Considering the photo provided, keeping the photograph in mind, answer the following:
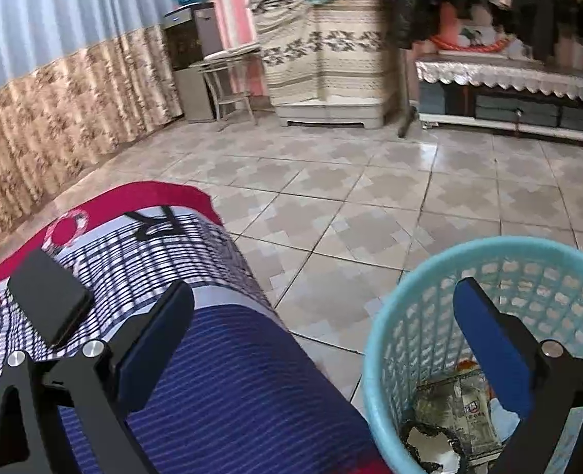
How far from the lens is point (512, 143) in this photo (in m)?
1.343

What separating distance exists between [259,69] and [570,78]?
2.113 meters

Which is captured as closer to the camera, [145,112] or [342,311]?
[342,311]

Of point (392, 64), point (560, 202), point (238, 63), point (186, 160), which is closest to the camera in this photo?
point (560, 202)

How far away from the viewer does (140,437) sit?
169 mm

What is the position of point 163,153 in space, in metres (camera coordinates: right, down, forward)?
(-0.924, -0.563, 2.095)

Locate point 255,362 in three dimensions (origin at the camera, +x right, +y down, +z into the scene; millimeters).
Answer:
(-27, 91, 217)

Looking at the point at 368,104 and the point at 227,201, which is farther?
the point at 368,104

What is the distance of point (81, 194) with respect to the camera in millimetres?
1855

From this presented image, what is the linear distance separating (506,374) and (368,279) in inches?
33.48

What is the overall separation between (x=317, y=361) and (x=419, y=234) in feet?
1.784

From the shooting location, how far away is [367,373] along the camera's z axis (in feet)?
0.628

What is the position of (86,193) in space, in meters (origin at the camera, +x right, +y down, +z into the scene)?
(-1.424, -0.249, 1.863)

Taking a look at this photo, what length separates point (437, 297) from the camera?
263 millimetres

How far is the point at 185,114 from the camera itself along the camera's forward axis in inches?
102.96

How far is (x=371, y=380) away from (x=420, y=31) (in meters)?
1.646

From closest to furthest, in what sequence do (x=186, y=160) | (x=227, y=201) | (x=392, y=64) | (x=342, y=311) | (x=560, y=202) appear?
(x=342, y=311) → (x=560, y=202) → (x=227, y=201) → (x=392, y=64) → (x=186, y=160)

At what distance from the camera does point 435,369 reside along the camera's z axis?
1.101ft

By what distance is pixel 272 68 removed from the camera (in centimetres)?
176.8

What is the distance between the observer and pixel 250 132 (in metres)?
2.061

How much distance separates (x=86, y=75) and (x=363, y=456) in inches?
106.59

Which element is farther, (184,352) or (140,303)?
(140,303)

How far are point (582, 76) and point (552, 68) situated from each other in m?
0.197
